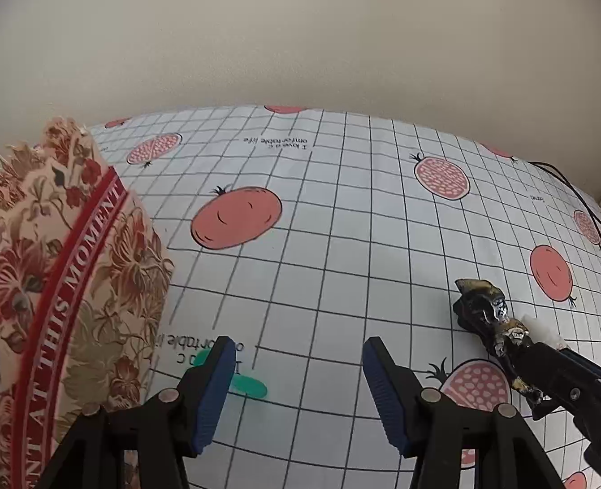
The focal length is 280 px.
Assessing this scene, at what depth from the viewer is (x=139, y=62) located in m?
0.338

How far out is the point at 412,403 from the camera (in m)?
0.069

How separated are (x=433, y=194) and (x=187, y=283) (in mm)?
215

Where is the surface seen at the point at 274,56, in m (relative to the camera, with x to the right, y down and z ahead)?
(-0.036, -0.273, 0.330)

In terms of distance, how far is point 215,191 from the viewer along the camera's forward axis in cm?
22.7

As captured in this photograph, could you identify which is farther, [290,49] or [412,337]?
[290,49]

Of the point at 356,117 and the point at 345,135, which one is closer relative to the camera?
the point at 345,135

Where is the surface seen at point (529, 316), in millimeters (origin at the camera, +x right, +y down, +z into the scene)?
(175, 49, 151)

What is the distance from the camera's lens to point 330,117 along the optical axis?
312mm

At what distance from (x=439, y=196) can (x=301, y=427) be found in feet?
0.710

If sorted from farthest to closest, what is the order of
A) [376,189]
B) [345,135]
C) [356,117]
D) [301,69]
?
[301,69] > [356,117] > [345,135] > [376,189]

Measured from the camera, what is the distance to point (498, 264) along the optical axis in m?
0.181

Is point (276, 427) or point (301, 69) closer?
point (276, 427)

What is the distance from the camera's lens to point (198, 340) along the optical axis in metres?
0.146

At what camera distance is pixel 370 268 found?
0.178 metres

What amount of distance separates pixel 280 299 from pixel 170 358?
76mm

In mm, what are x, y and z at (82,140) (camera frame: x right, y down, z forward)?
(-90, -47, 82)

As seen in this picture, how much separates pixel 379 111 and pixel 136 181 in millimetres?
340

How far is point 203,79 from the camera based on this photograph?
367 mm

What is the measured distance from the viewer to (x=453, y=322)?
0.153m

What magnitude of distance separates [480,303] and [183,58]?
0.485 m

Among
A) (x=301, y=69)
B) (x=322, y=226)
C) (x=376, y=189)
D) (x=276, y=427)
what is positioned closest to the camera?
(x=276, y=427)

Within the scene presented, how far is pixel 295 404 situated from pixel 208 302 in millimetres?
81
